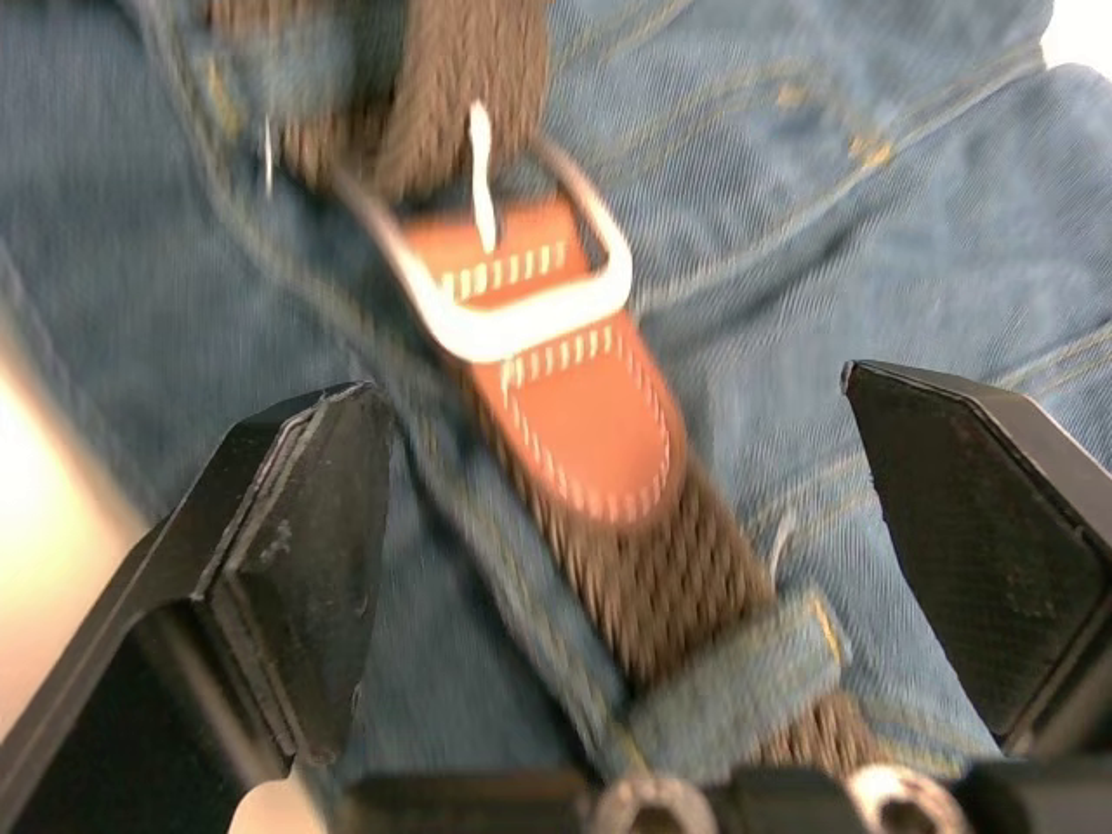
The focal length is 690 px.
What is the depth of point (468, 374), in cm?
10.9
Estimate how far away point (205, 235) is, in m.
0.114
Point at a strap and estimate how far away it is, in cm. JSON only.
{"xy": [469, 51], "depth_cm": 10.9}
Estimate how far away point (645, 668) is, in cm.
10.6
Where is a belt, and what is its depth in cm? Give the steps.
Location: (534, 330)
Edges: (402, 62), (763, 609)
Span in the image = √((763 - 402)² + (609 - 62)²) = 655 px
Real span ≈ 10.7 cm
Depth = focal length · real span / span in the image = 690 · 10.7 / 655 = 11.3 cm
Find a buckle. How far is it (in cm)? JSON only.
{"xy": [476, 337], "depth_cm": 10.8}
